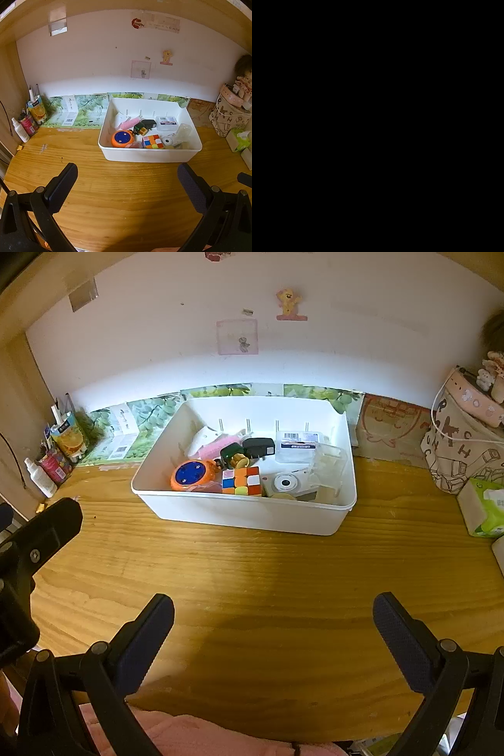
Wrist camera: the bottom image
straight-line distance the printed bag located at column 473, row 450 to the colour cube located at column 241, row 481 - 0.392m
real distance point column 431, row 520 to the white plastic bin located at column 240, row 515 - 0.321m
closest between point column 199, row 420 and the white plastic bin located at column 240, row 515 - the white plastic bin located at column 240, row 515
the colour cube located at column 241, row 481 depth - 0.336m
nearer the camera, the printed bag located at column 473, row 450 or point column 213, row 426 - the printed bag located at column 473, row 450
